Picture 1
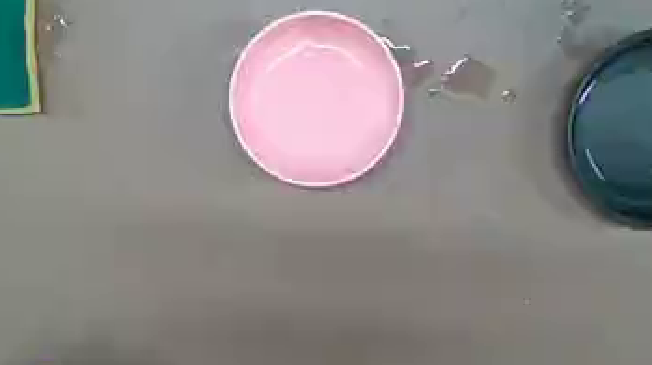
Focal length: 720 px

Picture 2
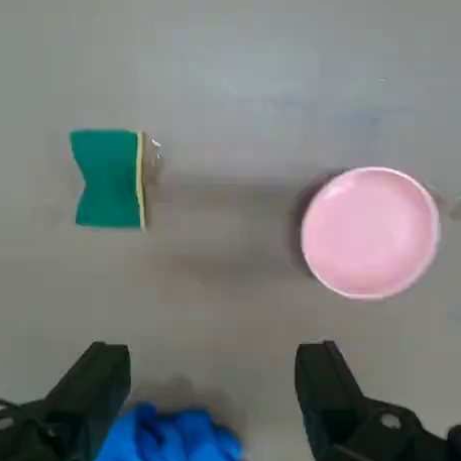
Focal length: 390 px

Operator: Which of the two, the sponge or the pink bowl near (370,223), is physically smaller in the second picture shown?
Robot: sponge
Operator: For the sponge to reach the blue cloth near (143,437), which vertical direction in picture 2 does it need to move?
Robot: down
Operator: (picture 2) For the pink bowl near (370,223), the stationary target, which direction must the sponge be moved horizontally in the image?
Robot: right
